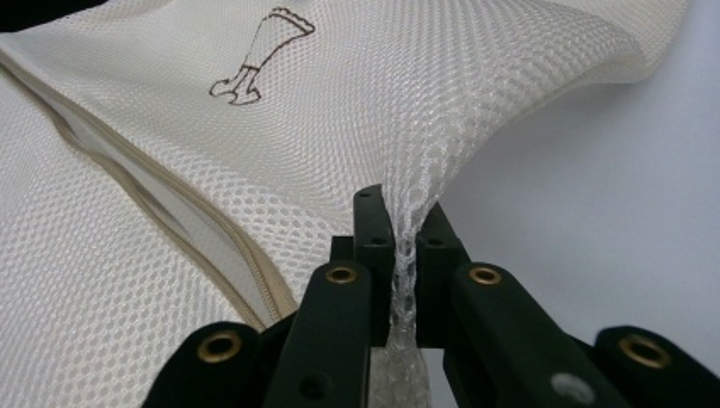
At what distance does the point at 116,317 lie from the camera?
13.0 cm

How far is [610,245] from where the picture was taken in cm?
17.3

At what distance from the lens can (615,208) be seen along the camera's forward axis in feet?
0.60

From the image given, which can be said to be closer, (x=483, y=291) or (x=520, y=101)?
(x=483, y=291)

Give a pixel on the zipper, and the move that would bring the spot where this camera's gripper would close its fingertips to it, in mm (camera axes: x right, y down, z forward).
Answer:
(170,211), offset (-91, -3, 48)

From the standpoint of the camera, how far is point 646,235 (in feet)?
0.57

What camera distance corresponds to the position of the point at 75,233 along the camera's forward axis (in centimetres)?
16.8

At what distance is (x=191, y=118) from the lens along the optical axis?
0.21 meters

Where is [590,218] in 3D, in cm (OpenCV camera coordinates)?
(11.5, 0.7, 18.2)

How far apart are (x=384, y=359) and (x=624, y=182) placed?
0.564 feet

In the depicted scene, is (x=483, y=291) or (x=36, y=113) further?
(x=36, y=113)

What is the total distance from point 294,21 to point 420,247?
0.632 feet

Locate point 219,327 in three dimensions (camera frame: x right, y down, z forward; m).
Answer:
(-0.023, 0.020, 0.061)

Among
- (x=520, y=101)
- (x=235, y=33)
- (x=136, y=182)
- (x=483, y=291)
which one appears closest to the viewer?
(x=483, y=291)

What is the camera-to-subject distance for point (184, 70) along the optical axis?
25.1 cm

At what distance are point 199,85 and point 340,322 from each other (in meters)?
0.22

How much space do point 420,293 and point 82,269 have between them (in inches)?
5.96

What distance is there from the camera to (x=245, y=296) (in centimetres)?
12.1
